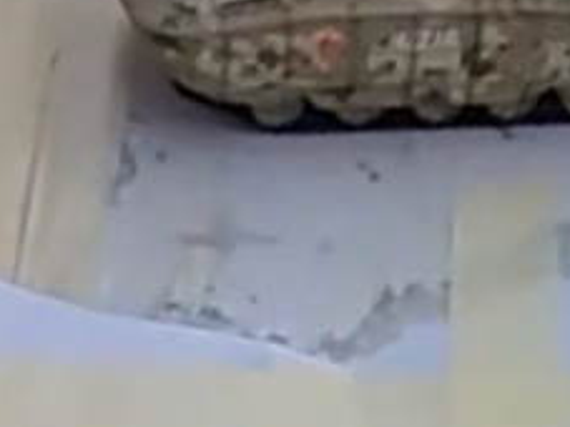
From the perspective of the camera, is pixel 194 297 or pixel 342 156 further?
pixel 342 156

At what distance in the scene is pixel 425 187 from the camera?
0.257m

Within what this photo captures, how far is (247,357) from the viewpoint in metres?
0.229

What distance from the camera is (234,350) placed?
9.03 inches

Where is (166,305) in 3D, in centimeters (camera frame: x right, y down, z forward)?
(-1.6, 1.2, 23.6)

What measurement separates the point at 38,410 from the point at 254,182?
54 millimetres

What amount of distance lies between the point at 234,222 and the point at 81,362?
0.114 feet

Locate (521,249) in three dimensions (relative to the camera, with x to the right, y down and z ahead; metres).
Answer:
(0.033, 0.005, 0.246)

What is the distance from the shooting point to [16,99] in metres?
0.261

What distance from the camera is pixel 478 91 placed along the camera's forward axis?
262mm

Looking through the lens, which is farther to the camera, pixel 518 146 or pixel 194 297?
pixel 518 146

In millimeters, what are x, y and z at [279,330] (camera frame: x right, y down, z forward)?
(-1, 15, 232)

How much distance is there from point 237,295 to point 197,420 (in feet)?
0.075

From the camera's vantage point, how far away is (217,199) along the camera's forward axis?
25.3 cm

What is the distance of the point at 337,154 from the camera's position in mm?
263

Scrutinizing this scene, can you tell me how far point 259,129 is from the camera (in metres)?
0.264

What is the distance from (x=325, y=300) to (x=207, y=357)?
0.062 feet

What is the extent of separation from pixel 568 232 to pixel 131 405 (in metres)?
0.069

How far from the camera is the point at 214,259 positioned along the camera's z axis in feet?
0.801
